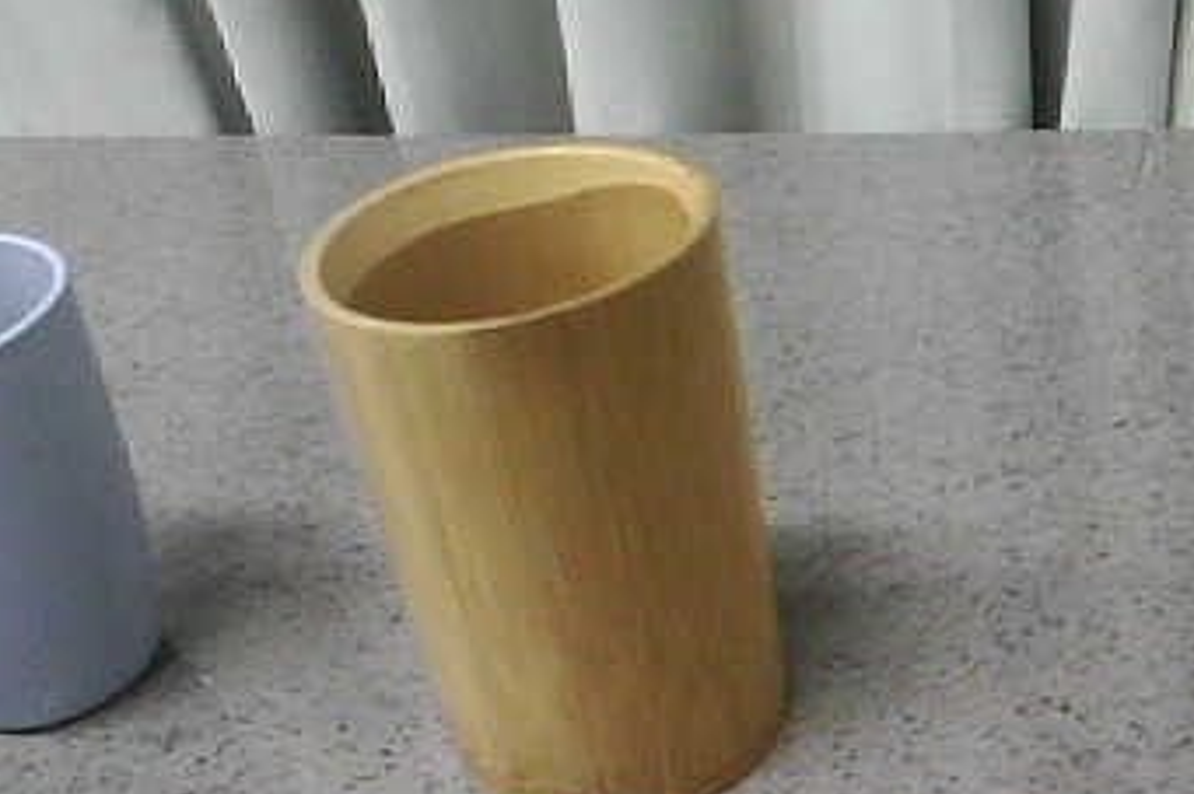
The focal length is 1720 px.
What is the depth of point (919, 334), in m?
0.552
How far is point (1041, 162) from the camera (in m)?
0.646
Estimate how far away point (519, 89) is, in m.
0.744
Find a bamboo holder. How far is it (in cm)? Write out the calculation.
Pixel: (635, 645)
Edge pixels: (384, 516), (754, 459)
Apparent span = sqrt((754 - 384)^2 + (516 - 459)^2) = 374 px
True span ≈ 7.5 cm
Distance from the camera = focal length * true span / apparent span = 1720 * 7.5 / 374 = 34.5 cm
